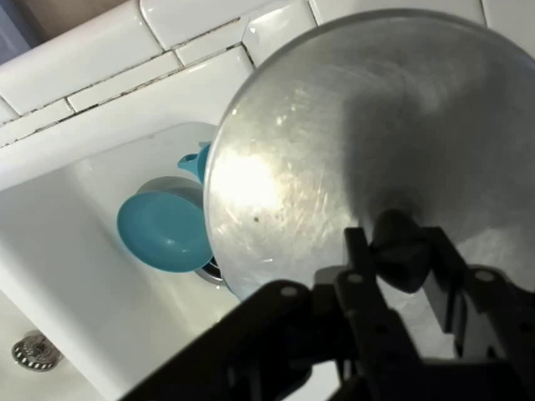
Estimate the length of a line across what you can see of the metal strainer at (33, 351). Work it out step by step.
True span ≈ 7.7 cm
Edges: (21, 339), (51, 369)
Apparent span = √((51 − 21)² + (369 − 339)²) = 42 px
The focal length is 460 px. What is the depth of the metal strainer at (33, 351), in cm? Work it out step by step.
Distance from the camera = focal length × true span / apparent span = 460 × 7.7 / 42 = 84.3 cm
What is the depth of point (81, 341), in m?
0.604
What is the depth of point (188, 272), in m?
0.732
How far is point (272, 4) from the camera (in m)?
0.330
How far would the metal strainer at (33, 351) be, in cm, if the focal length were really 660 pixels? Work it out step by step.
Distance from the camera = focal length × true span / apparent span = 660 × 7.7 / 42 = 121.0 cm
